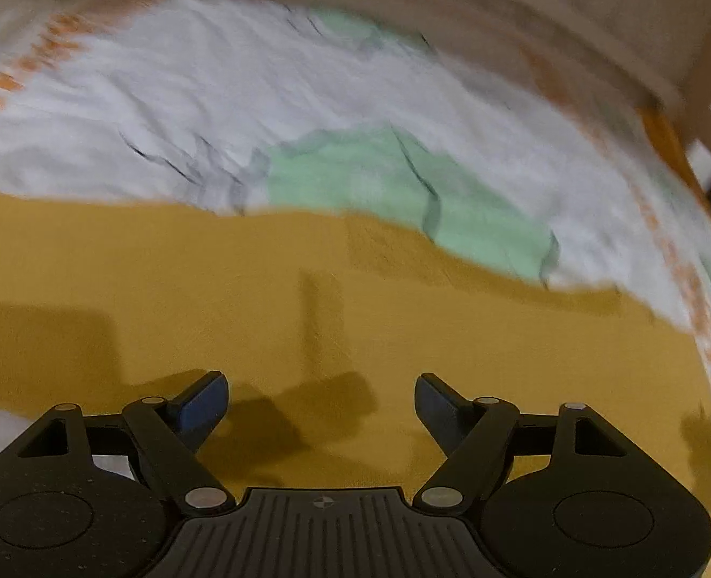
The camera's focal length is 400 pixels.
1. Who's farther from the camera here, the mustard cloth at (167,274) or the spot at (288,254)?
The spot at (288,254)
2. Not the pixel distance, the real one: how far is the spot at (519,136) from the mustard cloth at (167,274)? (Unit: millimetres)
Around 430 millimetres
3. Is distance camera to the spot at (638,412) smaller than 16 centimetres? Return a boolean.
False
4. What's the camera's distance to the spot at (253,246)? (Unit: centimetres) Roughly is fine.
Around 20 centimetres
